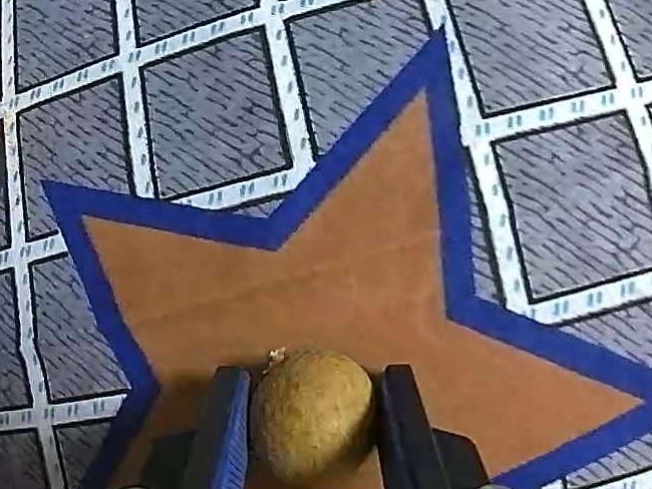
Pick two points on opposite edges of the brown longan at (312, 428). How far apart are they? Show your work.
Actual size ≈ 2.5 cm
Edges: (312, 347), (312, 480)
Apparent size = 480 - 347 = 133 px
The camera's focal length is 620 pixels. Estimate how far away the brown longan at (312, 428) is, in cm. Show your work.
Distance from the camera = focal length * actual size / apparent size = 620 * 2.5 / 133 = 11.7 cm
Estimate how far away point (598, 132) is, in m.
0.127
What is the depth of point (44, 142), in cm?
15.2
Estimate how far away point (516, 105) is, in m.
0.133
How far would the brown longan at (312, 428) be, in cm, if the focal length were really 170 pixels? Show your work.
Distance from the camera = focal length * actual size / apparent size = 170 * 2.5 / 133 = 3.2 cm
